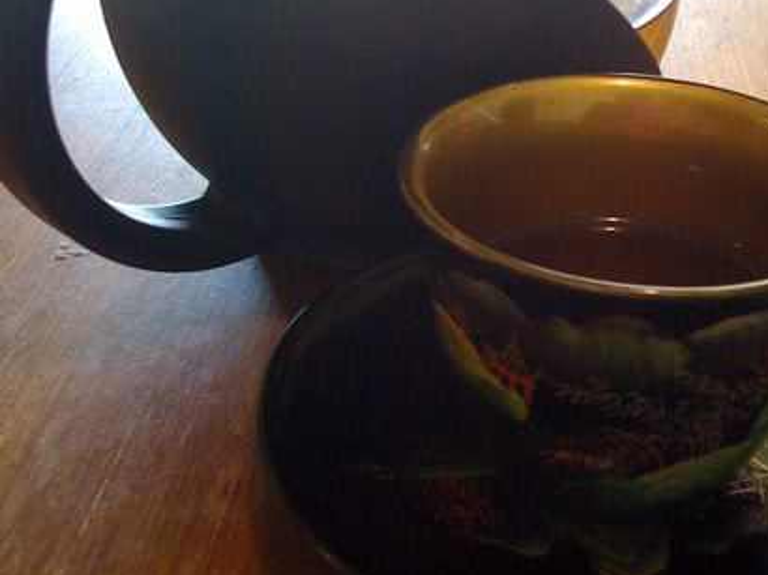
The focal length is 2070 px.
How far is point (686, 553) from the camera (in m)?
0.399
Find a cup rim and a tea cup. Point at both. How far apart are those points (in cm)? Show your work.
Cup rim: pixel (632, 287), depth ≈ 37.6 cm
Tea cup: pixel (632, 274), depth ≈ 42.6 cm
Difference in the image plane ≈ 0.4 cm
Depth difference = 42.6 − 37.6 = 5.0 cm
Distance = √(difference in the image plane² + depth difference²) = √(0.4² + 5.0²) = 5.0 cm
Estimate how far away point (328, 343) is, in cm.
44.8
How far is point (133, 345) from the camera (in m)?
0.465
